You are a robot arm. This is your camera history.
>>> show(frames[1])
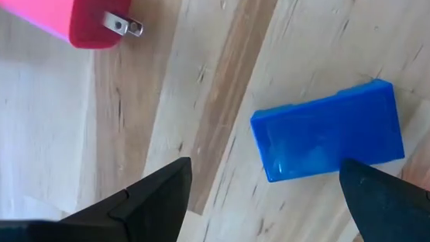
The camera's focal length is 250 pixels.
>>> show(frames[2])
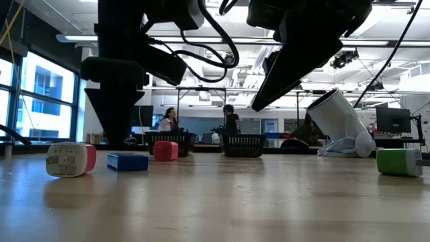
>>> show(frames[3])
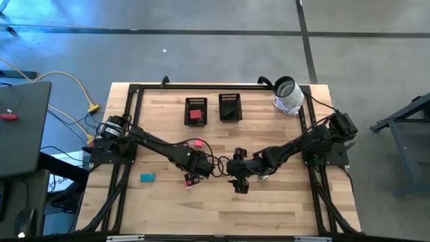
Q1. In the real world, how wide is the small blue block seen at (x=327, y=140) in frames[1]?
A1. 3.4 cm

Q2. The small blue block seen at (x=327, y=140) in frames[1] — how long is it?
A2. 6.1 cm

